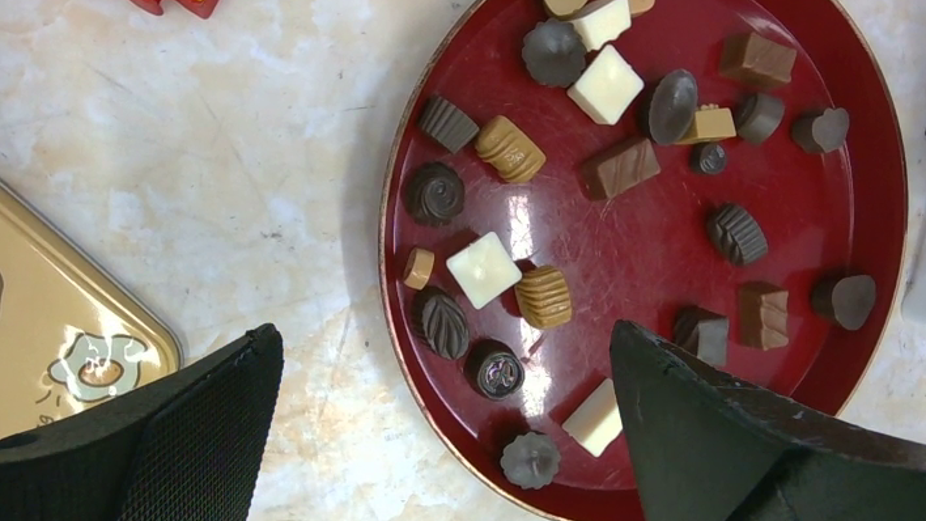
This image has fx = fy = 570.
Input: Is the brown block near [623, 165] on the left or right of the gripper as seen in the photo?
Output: right
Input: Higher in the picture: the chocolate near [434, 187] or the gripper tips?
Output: the chocolate near [434, 187]
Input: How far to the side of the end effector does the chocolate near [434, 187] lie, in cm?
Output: 0.5 cm to the left
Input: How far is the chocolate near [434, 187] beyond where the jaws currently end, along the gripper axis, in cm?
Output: approximately 10.6 cm
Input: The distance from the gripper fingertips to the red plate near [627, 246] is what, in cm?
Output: approximately 17.9 cm
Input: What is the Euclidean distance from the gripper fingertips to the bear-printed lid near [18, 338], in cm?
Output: approximately 18.3 cm
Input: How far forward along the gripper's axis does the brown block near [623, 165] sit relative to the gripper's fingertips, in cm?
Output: approximately 13.3 cm
